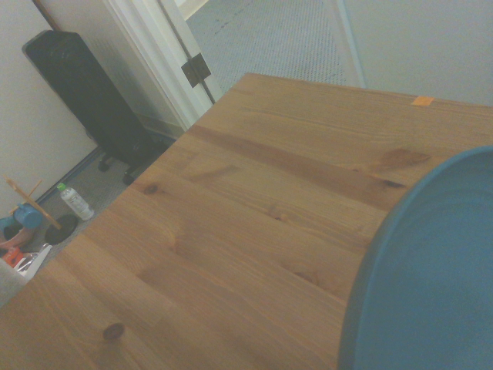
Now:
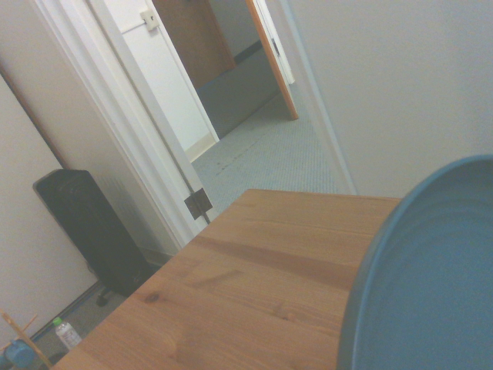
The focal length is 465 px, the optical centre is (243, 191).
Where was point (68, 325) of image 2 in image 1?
[72, 190]
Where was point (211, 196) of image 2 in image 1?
[209, 59]
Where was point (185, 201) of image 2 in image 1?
[182, 68]
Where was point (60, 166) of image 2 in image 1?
[49, 27]
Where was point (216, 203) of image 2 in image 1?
[214, 67]
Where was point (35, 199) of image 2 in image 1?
[26, 62]
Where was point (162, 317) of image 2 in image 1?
[161, 209]
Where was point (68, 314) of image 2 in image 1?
[71, 178]
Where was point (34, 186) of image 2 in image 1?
[23, 49]
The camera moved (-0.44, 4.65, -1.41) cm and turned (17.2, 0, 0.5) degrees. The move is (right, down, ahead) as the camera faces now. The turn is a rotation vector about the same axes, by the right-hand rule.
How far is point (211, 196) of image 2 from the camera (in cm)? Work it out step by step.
Same point in image 1: (209, 59)
Lens distortion: small
With the camera's turn undone = (209, 59) rotated by (-17.2, 0, -0.5) degrees = (210, 202)
Parallax in y = 202 − 196 = 6 px, too small to triangulate
Depth ≈ 321.0 cm
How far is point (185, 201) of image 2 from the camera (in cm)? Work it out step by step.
Same point in image 1: (182, 68)
Lens distortion: small
With the camera's turn undone = (182, 68) rotated by (-17.2, 0, -0.5) degrees = (184, 211)
Parallax in y = 211 − 201 = 10 px
Pixels from centre = 211 − 191 = 20 px
Depth = (focal length × move down − pixels from centre × move ahead) / parallax = (465 × 4.65 − 20 × (-1.41)) / 10 = (2162.25 − (-28.2)) / 10 = 2190.45 / 10 = 219.0 cm
